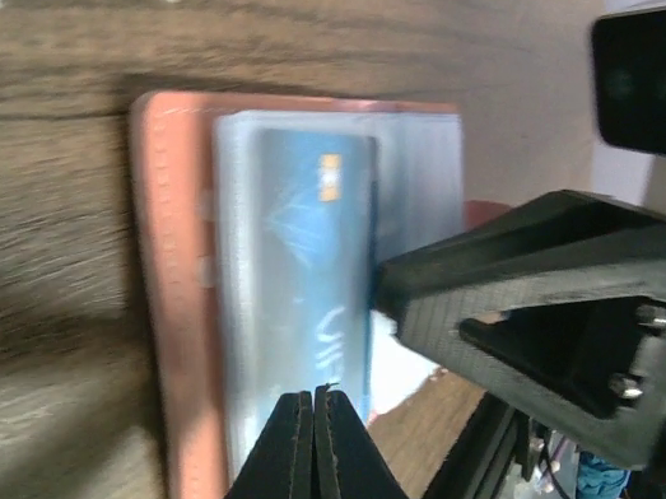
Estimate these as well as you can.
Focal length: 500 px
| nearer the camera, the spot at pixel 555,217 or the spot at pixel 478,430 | The spot at pixel 555,217. |
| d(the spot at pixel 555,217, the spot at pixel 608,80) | 4.6 cm. |
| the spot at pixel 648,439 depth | 13.6 cm. |
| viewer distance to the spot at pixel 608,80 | 16.0 cm. |
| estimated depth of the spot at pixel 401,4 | 16.5 cm. |
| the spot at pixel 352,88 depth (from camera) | 14.4 cm. |
